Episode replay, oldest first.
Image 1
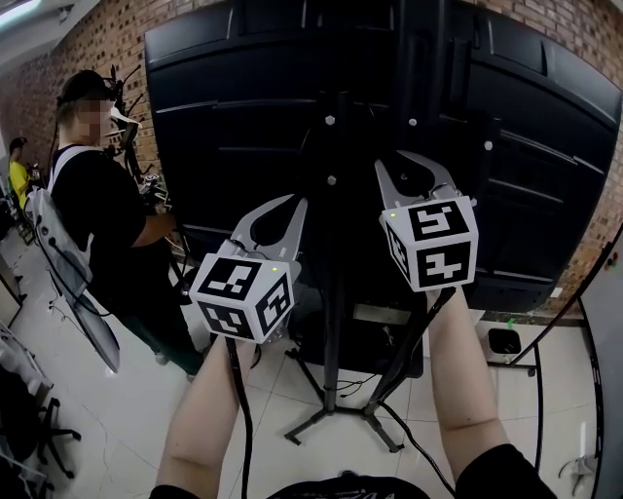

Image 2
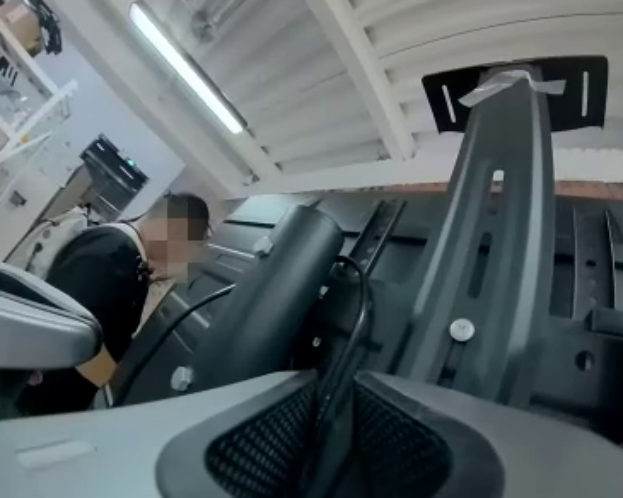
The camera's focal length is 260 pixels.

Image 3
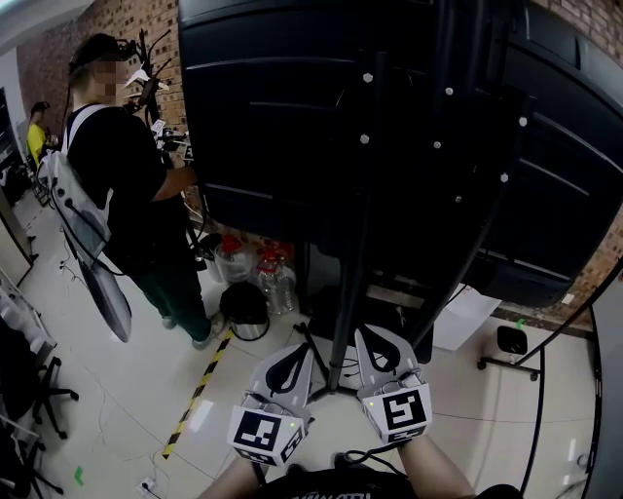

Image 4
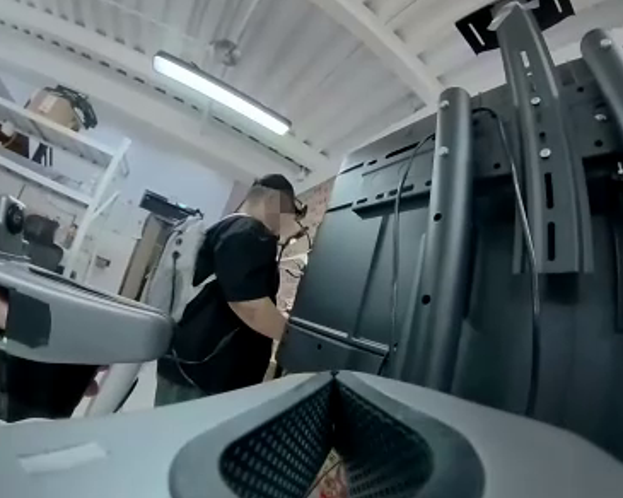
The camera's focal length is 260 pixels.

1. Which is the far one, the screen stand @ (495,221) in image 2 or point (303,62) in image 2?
point (303,62) in image 2
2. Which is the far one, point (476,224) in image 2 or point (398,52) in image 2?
point (398,52) in image 2
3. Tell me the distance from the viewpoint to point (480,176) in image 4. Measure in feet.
0.9
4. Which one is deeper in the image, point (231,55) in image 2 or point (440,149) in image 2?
point (231,55) in image 2
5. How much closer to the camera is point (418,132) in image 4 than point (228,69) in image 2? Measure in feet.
4.2
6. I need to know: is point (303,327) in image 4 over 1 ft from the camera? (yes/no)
yes
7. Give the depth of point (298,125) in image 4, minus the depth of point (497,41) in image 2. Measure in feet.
5.5
